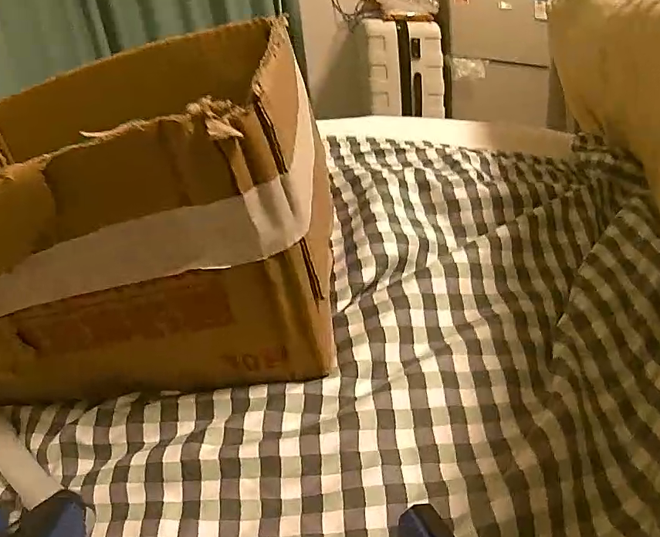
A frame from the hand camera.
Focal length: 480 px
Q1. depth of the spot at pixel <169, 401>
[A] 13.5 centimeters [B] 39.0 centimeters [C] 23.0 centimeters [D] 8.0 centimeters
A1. C

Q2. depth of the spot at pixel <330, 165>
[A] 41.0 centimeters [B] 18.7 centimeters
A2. A

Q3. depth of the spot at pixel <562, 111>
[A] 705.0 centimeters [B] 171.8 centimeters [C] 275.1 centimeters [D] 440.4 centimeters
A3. B

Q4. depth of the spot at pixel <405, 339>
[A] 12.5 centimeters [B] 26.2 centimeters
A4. B

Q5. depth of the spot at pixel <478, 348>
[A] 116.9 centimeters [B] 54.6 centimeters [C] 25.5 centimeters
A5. C

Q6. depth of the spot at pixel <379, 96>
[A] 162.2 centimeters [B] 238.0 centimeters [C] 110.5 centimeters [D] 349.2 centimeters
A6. A

